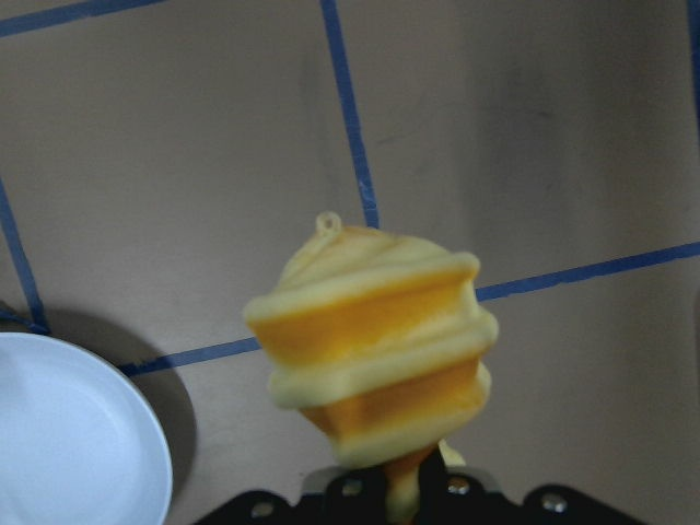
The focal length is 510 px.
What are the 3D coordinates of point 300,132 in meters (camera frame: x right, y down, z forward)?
(-0.035, -0.087, 0.342)

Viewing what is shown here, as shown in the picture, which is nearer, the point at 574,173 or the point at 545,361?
the point at 574,173

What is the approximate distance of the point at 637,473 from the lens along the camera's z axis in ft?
1.315

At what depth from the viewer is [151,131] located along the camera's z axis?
1.108ft

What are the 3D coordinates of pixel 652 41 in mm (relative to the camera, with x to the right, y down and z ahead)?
(201, -149, 339)

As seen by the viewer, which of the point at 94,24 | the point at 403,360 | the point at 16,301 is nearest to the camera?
the point at 403,360

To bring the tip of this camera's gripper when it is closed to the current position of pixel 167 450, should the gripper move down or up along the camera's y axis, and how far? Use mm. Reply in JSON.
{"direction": "down", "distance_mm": 72}

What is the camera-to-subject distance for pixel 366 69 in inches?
13.20

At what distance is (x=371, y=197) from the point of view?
352mm

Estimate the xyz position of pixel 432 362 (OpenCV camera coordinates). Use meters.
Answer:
(0.016, 0.020, 0.104)

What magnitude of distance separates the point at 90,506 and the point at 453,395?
390 mm

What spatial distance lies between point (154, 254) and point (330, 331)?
284 mm

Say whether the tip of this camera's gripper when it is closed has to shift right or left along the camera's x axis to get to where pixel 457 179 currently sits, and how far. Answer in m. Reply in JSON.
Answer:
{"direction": "right", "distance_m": 0.061}

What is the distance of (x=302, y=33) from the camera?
0.330m

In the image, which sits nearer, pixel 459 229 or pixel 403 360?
pixel 403 360

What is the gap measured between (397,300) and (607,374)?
1.129 ft

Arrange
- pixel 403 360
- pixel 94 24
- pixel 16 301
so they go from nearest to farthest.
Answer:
pixel 403 360, pixel 94 24, pixel 16 301

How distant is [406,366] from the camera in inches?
4.07

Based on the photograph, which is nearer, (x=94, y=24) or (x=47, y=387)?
(x=94, y=24)

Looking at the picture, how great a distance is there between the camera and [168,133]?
338mm

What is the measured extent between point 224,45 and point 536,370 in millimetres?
317

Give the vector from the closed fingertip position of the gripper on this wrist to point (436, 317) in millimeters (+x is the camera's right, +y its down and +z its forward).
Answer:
(6, -46, -53)

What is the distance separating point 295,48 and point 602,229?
246 millimetres

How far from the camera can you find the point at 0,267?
351mm

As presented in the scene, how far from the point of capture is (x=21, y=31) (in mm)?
323

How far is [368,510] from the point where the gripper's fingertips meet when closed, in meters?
0.056

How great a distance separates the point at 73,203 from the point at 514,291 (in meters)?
0.313
